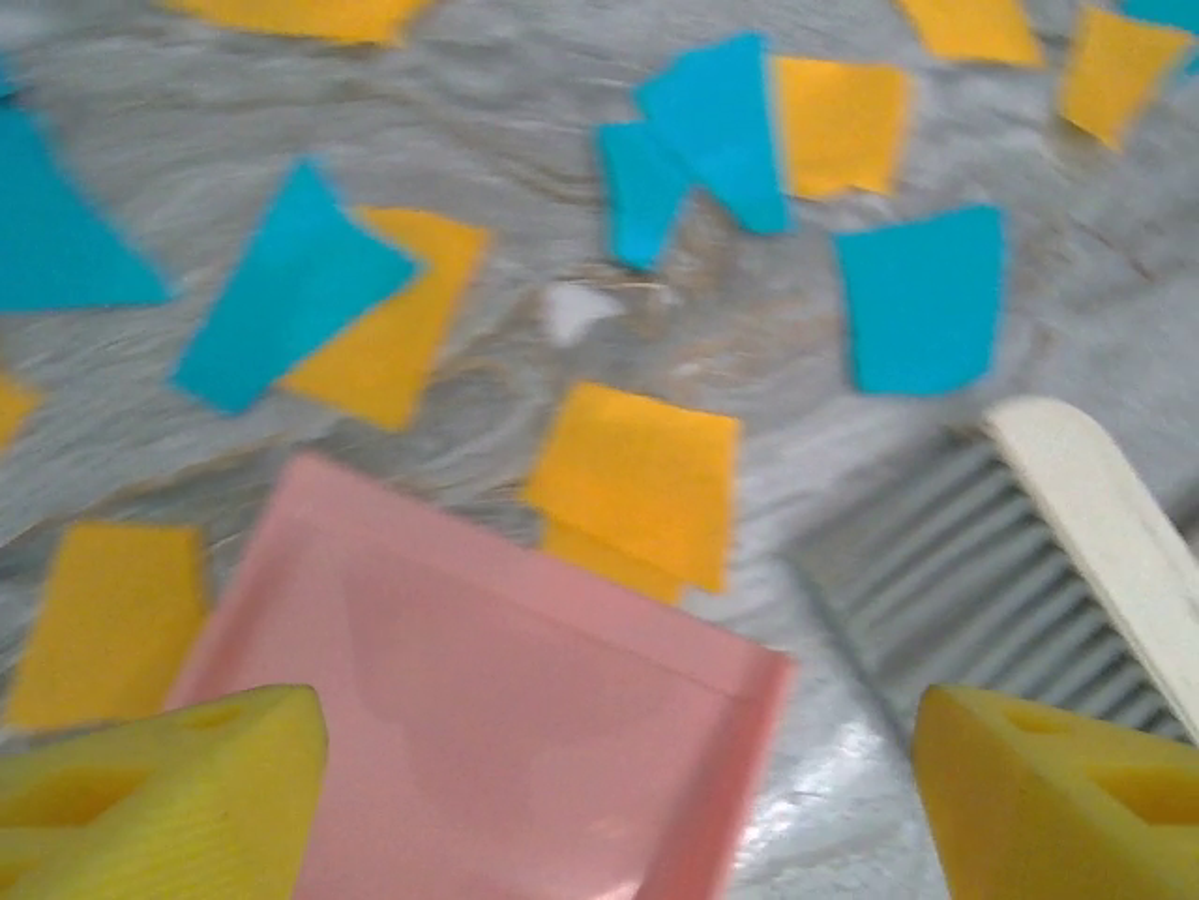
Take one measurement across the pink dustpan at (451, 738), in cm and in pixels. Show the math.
Real size ≈ 14.1 cm
Opposite edges: (205, 634), (729, 857)
Size in the image = √((729 − 205)² + (857 − 634)²) = 569 px
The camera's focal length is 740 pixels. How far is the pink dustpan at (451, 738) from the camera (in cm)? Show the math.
Distance = focal length × real size / size in the image = 740 × 14.1 / 569 = 18.3 cm
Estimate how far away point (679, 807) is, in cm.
20.2
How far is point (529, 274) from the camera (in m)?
0.213
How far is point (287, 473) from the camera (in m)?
0.189
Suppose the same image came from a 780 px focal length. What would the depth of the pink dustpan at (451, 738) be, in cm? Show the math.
Distance = focal length × real size / size in the image = 780 × 14.1 / 569 = 19.3 cm
